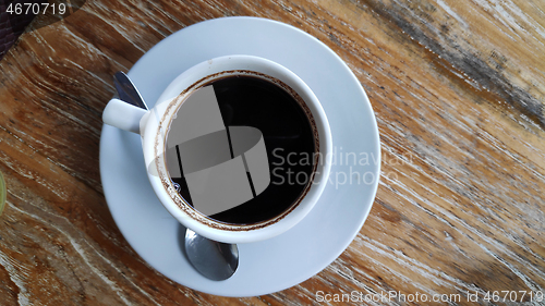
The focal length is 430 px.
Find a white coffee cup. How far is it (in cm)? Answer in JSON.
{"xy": [168, 112], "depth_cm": 21.0}
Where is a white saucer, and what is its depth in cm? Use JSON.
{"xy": [316, 224], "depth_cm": 22.6}
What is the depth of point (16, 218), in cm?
26.0
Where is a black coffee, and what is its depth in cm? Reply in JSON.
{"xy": [276, 138], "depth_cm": 22.7}
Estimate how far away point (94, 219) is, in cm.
26.0
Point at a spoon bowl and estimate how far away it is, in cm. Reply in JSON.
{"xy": [212, 256], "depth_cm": 22.7}
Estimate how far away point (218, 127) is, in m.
0.226
